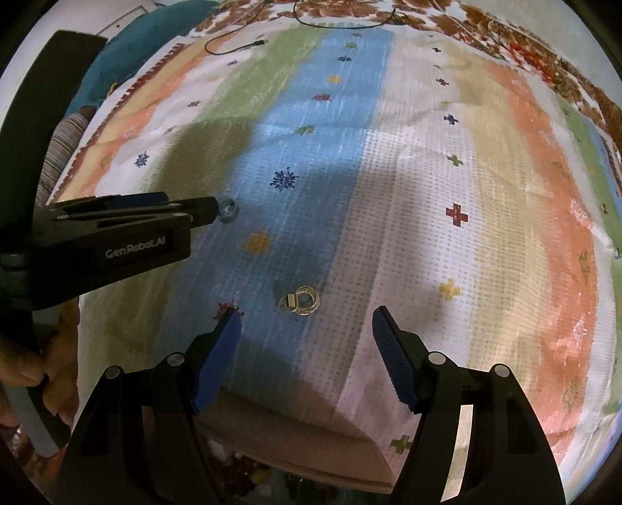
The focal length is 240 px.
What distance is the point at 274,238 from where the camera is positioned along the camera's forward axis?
6.89 inches

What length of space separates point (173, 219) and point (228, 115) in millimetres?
213

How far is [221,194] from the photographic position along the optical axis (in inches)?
7.67

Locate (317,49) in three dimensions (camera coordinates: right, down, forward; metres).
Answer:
(0.011, -0.320, 0.273)

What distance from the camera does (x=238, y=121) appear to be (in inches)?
8.86

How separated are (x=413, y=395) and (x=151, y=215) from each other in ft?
0.406

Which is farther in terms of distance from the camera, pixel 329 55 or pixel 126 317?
pixel 329 55

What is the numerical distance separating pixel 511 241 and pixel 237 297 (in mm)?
220

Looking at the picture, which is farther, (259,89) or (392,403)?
(259,89)

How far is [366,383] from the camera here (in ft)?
0.434

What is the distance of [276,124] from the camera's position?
21.4 centimetres

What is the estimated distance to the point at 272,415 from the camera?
0.434 feet

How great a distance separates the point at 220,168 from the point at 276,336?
158 mm

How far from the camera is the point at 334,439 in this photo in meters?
0.121

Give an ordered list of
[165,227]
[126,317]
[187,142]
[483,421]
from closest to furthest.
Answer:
[483,421]
[165,227]
[126,317]
[187,142]

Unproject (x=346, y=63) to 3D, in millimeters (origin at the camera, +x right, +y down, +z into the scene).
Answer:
(50, -260, 248)

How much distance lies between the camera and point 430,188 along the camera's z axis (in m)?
0.168
